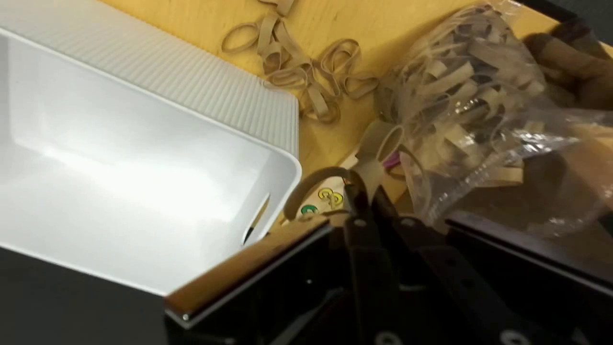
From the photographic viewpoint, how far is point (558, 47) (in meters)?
0.382

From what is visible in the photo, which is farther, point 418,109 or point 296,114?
point 296,114

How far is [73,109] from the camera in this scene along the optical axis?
1.598 ft

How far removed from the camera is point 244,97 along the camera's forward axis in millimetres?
382

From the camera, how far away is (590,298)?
0.094m

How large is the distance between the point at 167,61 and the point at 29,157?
1.071ft

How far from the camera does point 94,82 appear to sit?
46.2 centimetres

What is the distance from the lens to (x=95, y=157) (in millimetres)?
533

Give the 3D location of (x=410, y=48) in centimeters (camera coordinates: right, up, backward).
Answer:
(11.7, 13.8, -39.1)

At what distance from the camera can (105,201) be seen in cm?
53.6

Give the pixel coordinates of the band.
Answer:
[371,174]

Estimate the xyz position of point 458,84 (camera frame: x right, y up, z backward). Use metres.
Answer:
(0.135, 0.078, -0.311)

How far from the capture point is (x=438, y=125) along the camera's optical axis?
0.913 feet

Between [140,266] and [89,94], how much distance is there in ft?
0.797

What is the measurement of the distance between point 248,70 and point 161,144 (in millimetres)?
177

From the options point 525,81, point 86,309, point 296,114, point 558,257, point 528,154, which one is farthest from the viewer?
point 86,309

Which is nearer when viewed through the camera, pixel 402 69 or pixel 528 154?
pixel 528 154

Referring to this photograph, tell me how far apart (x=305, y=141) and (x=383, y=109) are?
0.124 metres
